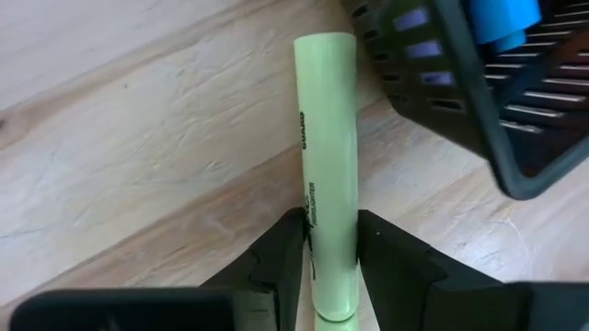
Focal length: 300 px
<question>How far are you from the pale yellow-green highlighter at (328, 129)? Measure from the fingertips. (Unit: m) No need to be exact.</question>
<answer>Approximately 0.04 m</answer>
